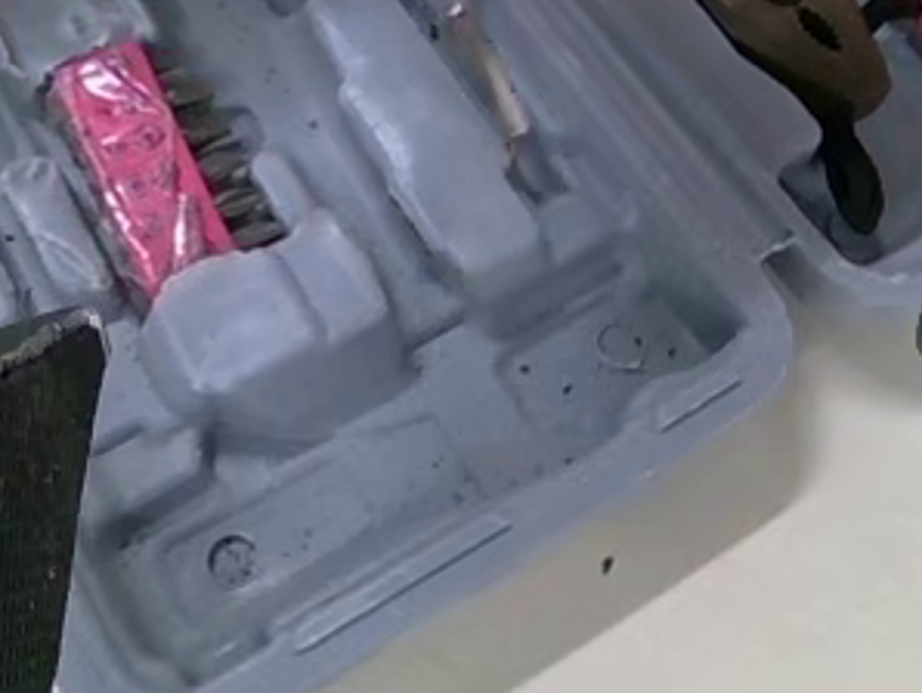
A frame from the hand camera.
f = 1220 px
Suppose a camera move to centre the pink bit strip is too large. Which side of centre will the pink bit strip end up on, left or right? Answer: right
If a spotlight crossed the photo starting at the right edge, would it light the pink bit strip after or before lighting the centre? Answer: after
